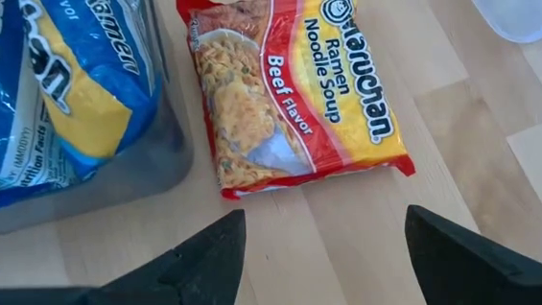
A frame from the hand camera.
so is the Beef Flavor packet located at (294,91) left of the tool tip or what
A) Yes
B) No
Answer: A
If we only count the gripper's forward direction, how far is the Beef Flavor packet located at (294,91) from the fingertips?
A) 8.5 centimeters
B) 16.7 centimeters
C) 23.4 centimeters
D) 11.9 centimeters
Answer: A
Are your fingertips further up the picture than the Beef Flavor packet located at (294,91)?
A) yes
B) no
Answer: B
